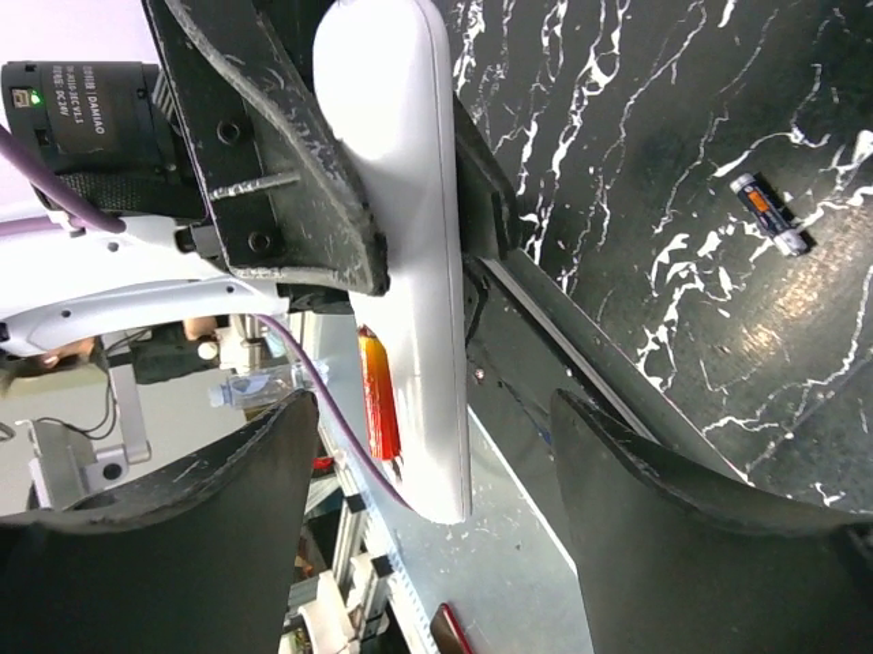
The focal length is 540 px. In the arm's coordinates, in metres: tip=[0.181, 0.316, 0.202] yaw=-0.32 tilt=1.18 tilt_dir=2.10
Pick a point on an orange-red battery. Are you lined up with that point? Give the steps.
Orange-red battery: pixel (383, 435)
Spot straight below the gripper: (435, 402)
Offset right in the picture ~ -0.008 m
Offset up in the picture ~ -0.011 m
Picture right, in the arm's axes = (cos(yaw), sin(yaw)) = (cos(-0.32), sin(-0.32)) = (0.949, -0.315)
Picture up, in the arm's axes = (-sin(yaw), cos(yaw)) = (0.315, 0.949)
Move = offset right * picture right + offset up * picture up = -0.008 * (0.949, -0.315) + (-0.011) * (0.315, 0.949) = (-0.011, -0.008) m
Goal = tip + move = (0.181, 0.316) + (-0.011, -0.008) = (0.170, 0.308) m
Length of the move = sqrt((-0.011)**2 + (-0.008)**2) = 0.014 m
Lined up (within 0.02 m)? 0.014 < 0.02, so yes
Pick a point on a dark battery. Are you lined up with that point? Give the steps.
Dark battery: pixel (774, 225)
Spot straight below the gripper: (435, 402)
Offset right in the picture ~ -0.013 m (measured parallel to the ground, though from here the point appears right of the landing spot)
Offset up in the picture ~ 0.045 m
Picture right, in the arm's axes = (cos(yaw), sin(yaw)) = (cos(-0.32), sin(-0.32)) = (0.949, -0.315)
Picture up, in the arm's axes = (-sin(yaw), cos(yaw)) = (0.315, 0.949)
Move = offset right * picture right + offset up * picture up = -0.013 * (0.949, -0.315) + 0.045 * (0.315, 0.949) = (0.002, 0.047) m
Goal = tip + move = (0.181, 0.316) + (0.002, 0.047) = (0.183, 0.363) m
Length of the move = sqrt(0.002**2 + 0.047**2) = 0.047 m
Lined up (within 0.02 m)? 0.047 >= 0.02, so no
